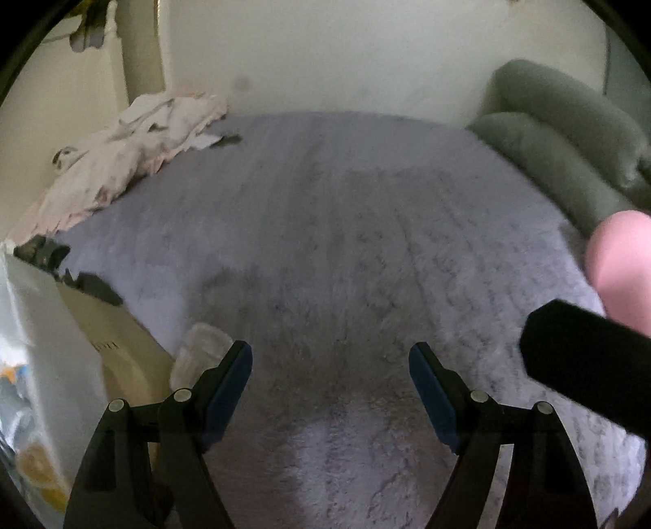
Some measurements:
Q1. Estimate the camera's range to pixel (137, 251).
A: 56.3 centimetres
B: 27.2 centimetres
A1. B

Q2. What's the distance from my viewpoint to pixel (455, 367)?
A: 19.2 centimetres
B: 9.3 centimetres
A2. A

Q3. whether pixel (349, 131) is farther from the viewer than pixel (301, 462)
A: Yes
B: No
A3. A

